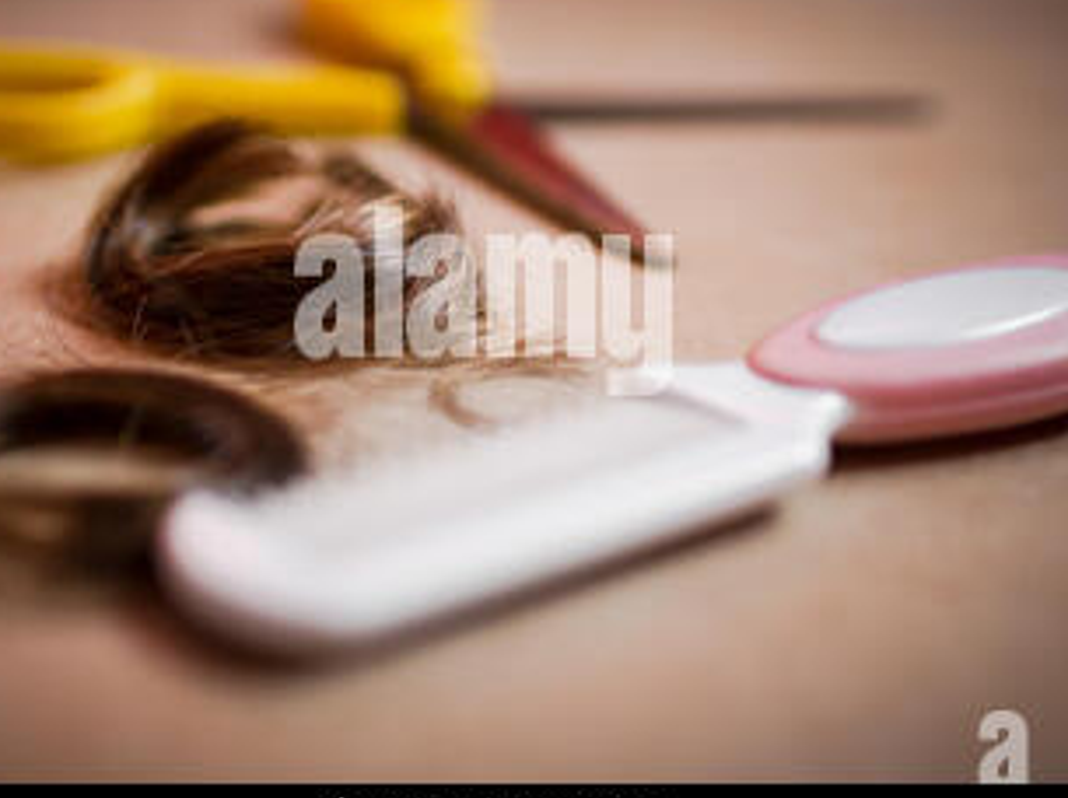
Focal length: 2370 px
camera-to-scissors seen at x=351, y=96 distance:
15.5 inches
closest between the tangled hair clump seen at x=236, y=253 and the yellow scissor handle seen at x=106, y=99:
the tangled hair clump
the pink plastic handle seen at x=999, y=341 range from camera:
11.3 inches
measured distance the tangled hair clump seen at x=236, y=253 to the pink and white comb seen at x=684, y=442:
2.9 inches
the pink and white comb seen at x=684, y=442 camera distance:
10.7 inches
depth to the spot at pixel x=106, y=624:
10.0 inches
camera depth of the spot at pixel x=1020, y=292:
11.7 inches
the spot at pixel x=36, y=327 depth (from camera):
12.5 inches
